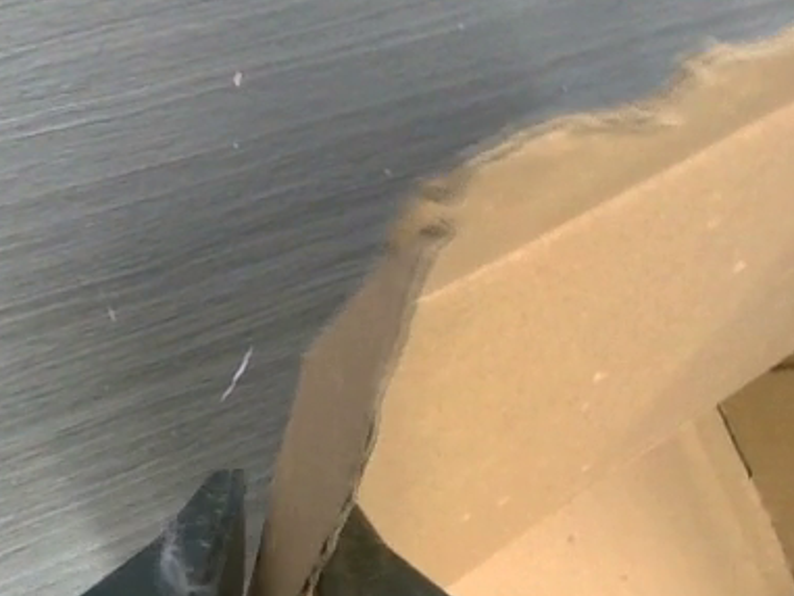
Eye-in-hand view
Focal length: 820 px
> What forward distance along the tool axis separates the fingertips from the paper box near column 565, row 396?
5.7 cm ahead.
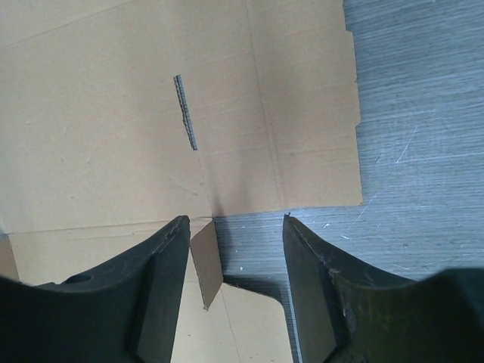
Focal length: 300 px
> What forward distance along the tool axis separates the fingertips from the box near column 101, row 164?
10.8 cm ahead.
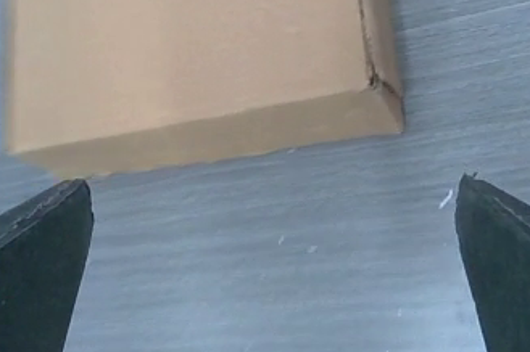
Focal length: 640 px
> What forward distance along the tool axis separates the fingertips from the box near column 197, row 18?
21.1 cm ahead.
